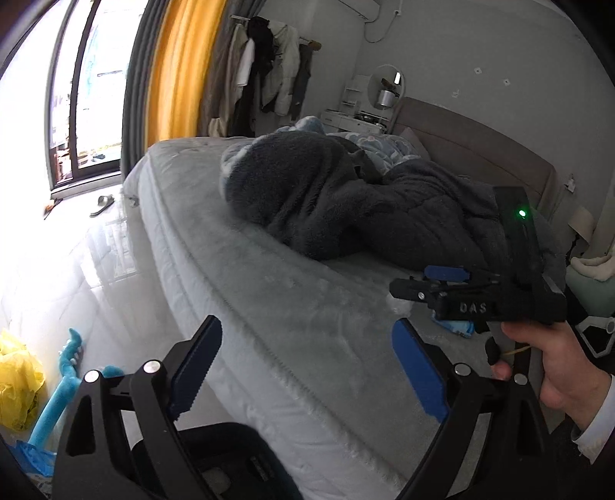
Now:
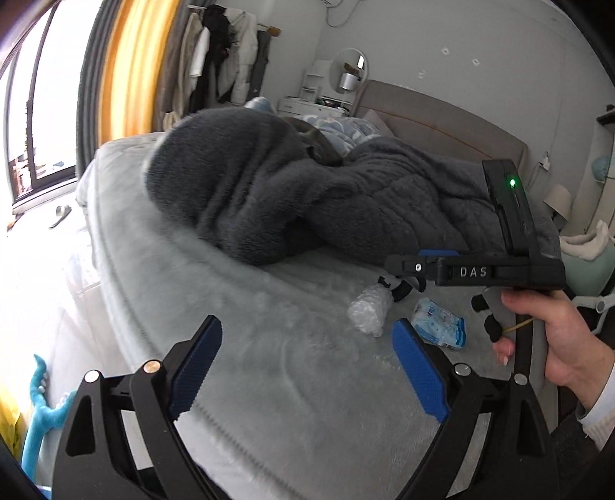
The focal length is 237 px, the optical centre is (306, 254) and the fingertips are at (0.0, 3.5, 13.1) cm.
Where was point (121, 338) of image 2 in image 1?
[189, 311]
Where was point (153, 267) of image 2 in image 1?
[232, 254]
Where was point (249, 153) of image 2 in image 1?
[316, 171]
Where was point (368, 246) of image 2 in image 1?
[403, 252]
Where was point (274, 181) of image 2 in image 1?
[336, 195]
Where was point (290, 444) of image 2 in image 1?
[343, 383]
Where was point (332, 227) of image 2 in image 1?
[376, 234]
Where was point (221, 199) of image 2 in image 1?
[292, 205]
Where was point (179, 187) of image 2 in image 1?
[259, 192]
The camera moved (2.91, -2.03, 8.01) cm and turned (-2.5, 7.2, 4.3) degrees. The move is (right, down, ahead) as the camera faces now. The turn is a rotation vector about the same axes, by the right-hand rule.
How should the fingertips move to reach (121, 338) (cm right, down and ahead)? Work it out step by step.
Match in image 1: (189, 311)
Lens distortion: too large to triangulate
Estimated depth ≈ 17.7 cm
Right of the camera ≈ -19.1 cm
Down from the camera ≈ 8.6 cm
Offset = (right, down, depth) - fingertips = (-19.1, 8.6, 17.7) - (0.0, 3.5, 13.1) = (-19.1, 5.1, 4.6) cm
Would closing now pinch that exact spot? no
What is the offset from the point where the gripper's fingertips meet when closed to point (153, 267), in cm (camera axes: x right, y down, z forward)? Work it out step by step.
Match in image 1: (232, 254)
Lens distortion: too large to triangulate
Estimated depth ≈ 22.9 cm
Right of the camera ≈ -17.4 cm
Down from the camera ≈ 1.5 cm
Offset = (right, down, depth) - fingertips = (-17.4, 1.5, 22.9) - (0.0, 3.5, 13.1) = (-17.4, -2.0, 9.8) cm
Would closing now pinch that exact spot? no
